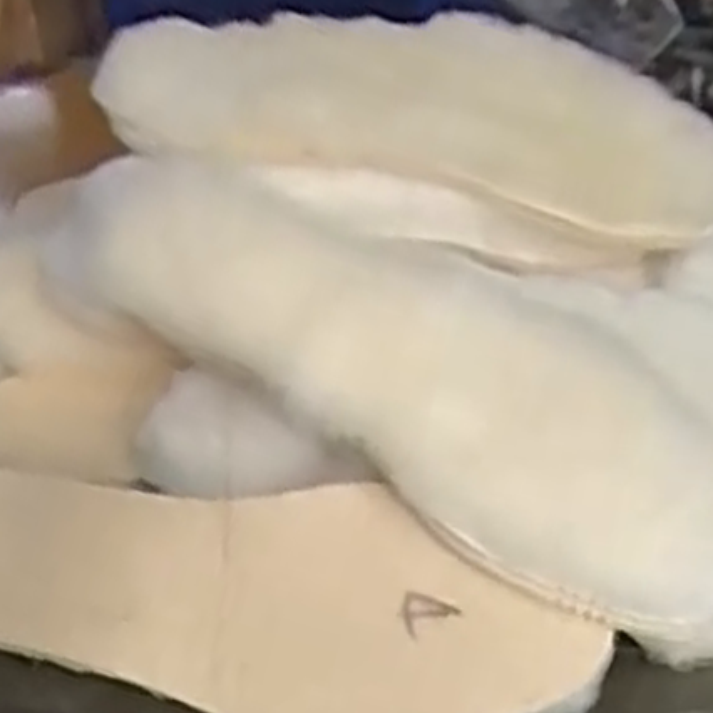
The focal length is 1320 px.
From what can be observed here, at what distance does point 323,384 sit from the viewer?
17.87 inches

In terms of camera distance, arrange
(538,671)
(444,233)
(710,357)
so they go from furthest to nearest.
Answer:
(444,233) > (710,357) > (538,671)

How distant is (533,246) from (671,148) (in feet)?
0.234

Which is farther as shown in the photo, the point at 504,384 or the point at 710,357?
the point at 710,357

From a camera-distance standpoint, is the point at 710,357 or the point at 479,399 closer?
the point at 479,399

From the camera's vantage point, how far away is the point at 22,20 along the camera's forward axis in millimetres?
1143

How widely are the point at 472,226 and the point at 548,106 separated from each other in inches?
2.17

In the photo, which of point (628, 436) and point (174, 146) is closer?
point (628, 436)

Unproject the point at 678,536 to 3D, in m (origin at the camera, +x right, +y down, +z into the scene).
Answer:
(0.103, 0.057, 0.417)

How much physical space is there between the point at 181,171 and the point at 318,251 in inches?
2.70

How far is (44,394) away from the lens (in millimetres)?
534

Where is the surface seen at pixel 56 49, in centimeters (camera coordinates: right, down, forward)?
(-25.2, -25.6, 114.8)

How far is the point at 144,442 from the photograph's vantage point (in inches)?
19.66

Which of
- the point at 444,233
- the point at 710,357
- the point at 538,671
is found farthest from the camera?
the point at 444,233

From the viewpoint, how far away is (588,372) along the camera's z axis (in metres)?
0.436

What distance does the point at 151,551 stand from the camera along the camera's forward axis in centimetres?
45.0

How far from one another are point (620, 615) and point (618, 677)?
0.043m

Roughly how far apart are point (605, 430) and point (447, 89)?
17.5cm

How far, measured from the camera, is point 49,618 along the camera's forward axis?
0.443 meters

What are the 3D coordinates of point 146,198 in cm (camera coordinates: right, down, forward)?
(-8.0, -5.9, 51.2)

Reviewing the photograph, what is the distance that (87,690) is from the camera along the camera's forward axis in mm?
447

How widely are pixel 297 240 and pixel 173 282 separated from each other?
1.95 inches

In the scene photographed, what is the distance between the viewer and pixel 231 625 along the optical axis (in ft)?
1.432
